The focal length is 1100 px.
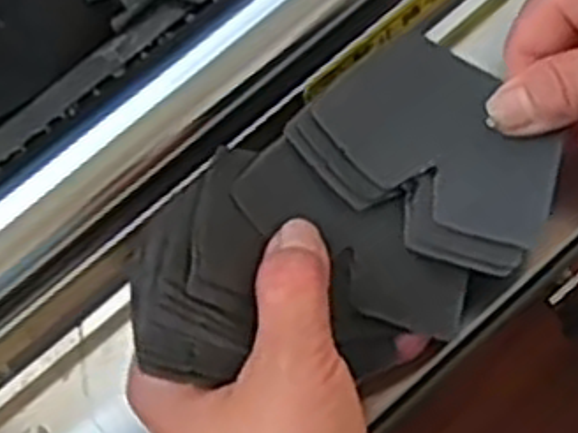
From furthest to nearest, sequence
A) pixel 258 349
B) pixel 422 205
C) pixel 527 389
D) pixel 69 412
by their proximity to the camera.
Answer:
pixel 527 389, pixel 69 412, pixel 422 205, pixel 258 349

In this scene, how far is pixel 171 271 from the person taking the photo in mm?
328

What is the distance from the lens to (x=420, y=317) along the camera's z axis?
362 mm

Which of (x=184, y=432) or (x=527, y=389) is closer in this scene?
(x=184, y=432)

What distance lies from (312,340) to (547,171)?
10.1 centimetres

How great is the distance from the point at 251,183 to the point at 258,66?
75 mm

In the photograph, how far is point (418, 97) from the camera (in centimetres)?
37.6

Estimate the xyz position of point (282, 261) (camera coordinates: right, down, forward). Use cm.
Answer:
(-0.2, 1.4, 34.3)

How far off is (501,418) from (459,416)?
0.026m

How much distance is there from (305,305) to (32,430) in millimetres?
134

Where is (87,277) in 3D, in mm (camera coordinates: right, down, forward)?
(-74, 23, 418)

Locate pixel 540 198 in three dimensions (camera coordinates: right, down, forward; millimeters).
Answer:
(83, -6, 357)

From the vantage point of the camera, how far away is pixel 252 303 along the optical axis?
33.9cm

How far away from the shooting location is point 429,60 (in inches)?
14.99

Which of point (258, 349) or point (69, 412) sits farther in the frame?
point (69, 412)

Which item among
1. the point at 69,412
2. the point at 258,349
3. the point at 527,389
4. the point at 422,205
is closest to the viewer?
the point at 258,349

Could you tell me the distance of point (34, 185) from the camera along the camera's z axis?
0.399 metres

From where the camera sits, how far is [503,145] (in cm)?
36.1

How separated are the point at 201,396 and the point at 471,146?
0.121 meters

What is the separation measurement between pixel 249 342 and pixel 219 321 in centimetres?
1.1

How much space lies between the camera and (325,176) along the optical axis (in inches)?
14.45

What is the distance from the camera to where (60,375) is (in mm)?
412

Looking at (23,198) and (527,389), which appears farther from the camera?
(527,389)
